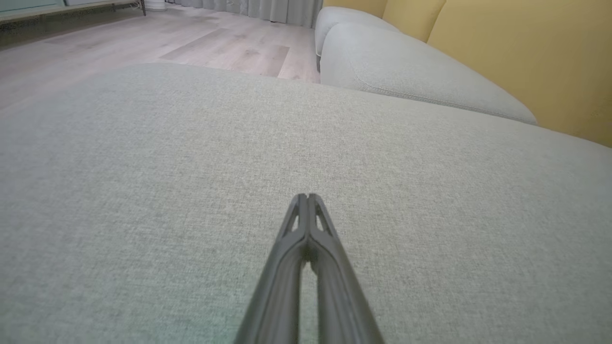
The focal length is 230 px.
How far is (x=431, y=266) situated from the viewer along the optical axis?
148mm

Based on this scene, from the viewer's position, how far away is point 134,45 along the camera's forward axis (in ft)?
4.898

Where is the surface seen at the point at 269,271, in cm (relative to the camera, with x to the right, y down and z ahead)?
(-1.0, 2.6, 6.7)

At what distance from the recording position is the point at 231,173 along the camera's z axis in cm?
17.9

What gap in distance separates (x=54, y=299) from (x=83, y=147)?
0.125 meters

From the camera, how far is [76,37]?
1.443 m

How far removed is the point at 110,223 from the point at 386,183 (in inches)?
7.67

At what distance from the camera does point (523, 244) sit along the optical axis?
0.171 m

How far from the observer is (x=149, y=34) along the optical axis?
1.734 meters

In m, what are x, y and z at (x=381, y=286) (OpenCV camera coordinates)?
(0.044, 0.060, 0.135)

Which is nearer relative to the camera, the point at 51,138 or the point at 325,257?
the point at 325,257

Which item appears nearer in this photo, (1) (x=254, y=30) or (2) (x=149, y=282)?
(2) (x=149, y=282)

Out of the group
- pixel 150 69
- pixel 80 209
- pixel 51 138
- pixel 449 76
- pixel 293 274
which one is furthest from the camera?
pixel 449 76

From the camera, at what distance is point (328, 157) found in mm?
210

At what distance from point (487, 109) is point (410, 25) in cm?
141.1

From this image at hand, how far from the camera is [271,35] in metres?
2.357

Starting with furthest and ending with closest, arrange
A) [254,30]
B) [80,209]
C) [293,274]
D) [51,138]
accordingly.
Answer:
1. [254,30]
2. [51,138]
3. [80,209]
4. [293,274]

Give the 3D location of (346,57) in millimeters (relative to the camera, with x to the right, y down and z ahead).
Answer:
(134, -416, 768)

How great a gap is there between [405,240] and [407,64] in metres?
0.668

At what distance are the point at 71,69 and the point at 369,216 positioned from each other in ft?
5.367

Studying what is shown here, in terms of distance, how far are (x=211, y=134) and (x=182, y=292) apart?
0.459ft

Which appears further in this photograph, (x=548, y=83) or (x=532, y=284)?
(x=548, y=83)

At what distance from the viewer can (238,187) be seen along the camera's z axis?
170mm
